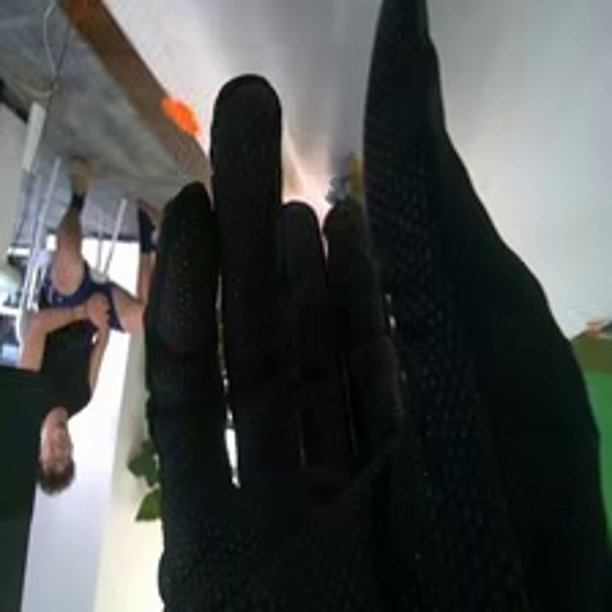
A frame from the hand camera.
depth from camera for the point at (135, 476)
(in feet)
approx. 9 feet

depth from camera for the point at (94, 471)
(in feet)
approx. 8 feet

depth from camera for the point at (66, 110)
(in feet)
approx. 5 feet

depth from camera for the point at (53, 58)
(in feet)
approx. 5 feet

